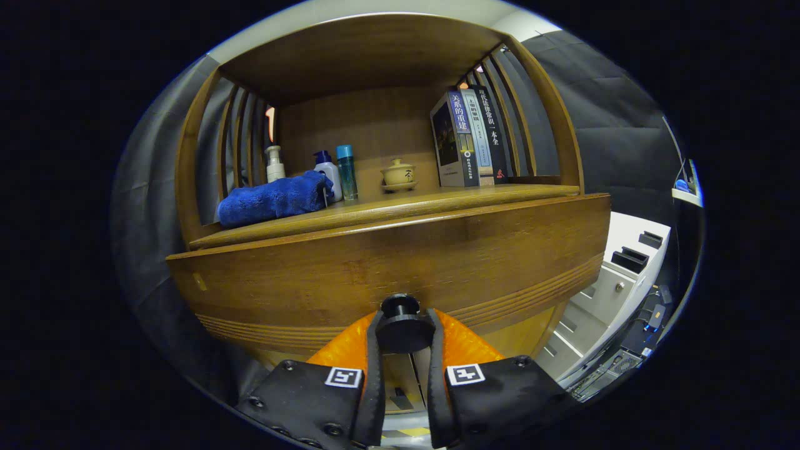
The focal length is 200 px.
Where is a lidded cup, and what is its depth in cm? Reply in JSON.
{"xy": [398, 174], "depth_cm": 45.3}
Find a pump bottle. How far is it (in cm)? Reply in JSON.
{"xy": [274, 164], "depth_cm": 39.4}
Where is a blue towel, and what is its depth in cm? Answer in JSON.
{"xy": [273, 199], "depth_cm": 22.9}
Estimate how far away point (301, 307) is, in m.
0.148
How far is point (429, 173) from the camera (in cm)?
53.7
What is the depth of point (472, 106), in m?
0.329
